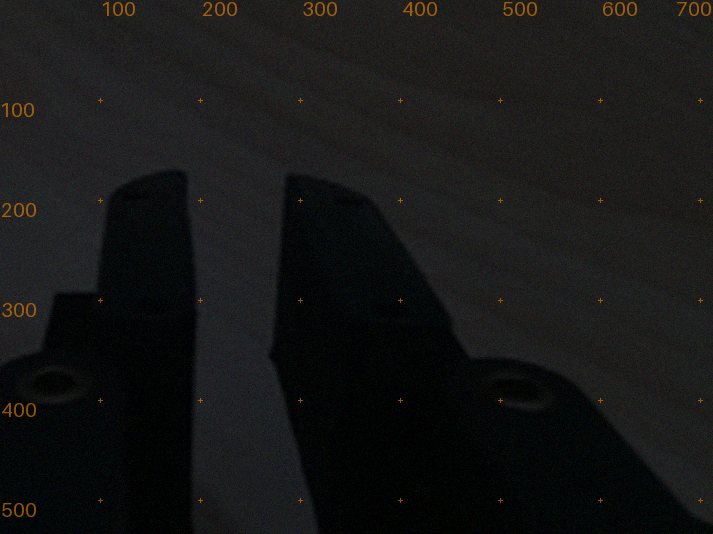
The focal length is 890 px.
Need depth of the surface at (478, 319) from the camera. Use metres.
around 0.156 metres
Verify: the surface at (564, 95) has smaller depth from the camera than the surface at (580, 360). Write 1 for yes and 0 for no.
0
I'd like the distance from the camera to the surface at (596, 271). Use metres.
around 0.167 metres
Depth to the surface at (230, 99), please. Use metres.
around 0.168 metres
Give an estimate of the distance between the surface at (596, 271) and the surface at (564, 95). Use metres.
around 0.041 metres
